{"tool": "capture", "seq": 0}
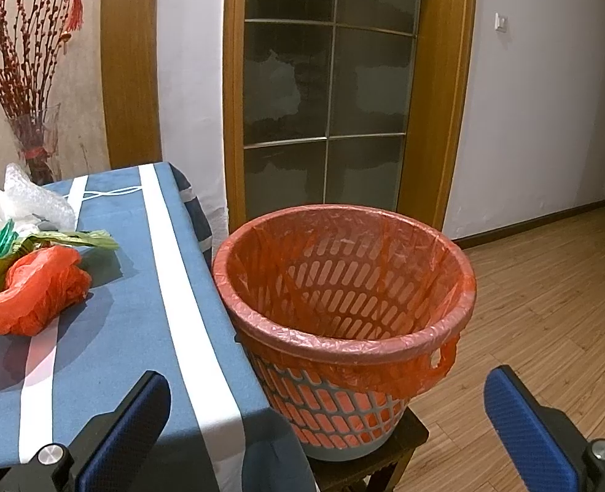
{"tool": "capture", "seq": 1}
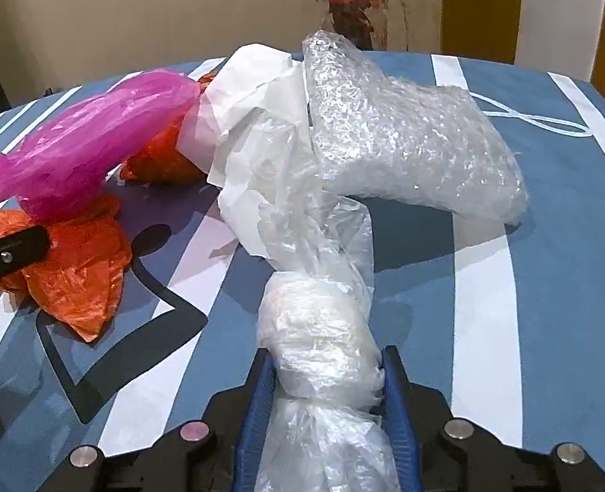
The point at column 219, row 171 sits 16.6 centimetres from the camera.
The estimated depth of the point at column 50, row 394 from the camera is 14.1 centimetres.
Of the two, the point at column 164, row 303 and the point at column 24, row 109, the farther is the point at column 24, row 109.
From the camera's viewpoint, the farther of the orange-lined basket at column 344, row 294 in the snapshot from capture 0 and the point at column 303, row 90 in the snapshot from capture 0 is the point at column 303, row 90 in the snapshot from capture 0.
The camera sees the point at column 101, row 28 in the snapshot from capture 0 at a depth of 80.0 centimetres.
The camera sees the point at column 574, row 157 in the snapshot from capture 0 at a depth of 211.1 centimetres.
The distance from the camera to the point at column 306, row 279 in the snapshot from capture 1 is 12.4 centimetres.
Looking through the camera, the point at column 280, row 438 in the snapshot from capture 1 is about 10.0 centimetres away.
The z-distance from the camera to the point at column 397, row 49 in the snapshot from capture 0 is 153.3 centimetres.
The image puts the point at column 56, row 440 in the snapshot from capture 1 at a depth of 12.4 centimetres.
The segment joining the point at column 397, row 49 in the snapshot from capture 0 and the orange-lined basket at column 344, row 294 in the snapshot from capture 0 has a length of 142.3 centimetres.
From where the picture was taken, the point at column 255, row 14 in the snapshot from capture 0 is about 122.6 centimetres away.
